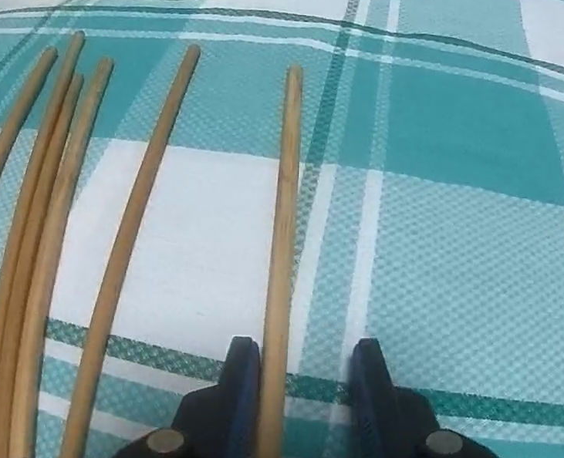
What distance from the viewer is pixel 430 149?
16.9cm

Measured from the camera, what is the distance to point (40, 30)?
0.735ft

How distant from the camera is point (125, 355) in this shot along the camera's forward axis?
0.414ft

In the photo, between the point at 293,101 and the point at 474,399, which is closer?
the point at 474,399

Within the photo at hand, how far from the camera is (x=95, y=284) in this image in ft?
0.456

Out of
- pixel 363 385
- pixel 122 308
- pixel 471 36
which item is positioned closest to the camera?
pixel 363 385

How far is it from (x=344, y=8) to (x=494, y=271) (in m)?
0.159

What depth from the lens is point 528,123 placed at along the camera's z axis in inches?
7.02

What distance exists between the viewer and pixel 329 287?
0.452 ft

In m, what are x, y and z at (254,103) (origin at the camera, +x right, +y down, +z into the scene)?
(-0.011, -0.050, 0.184)

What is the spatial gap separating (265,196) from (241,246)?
2.1 centimetres

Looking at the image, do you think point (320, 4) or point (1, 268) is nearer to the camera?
point (1, 268)

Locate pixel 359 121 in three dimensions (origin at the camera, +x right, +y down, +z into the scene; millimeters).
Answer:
(29, -41, 178)

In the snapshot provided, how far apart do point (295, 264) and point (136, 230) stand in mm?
52

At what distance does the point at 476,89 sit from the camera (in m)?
0.190

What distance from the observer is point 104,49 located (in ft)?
0.683

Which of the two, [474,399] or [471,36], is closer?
[474,399]

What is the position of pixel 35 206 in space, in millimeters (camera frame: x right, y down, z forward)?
(-88, -8, 153)

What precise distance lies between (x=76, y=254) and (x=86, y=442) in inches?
2.40

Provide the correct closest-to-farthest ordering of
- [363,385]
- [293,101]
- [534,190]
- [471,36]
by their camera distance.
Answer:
[363,385]
[534,190]
[293,101]
[471,36]

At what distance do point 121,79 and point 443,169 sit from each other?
0.140 m

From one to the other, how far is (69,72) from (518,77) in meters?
0.211

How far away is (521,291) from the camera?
0.443ft
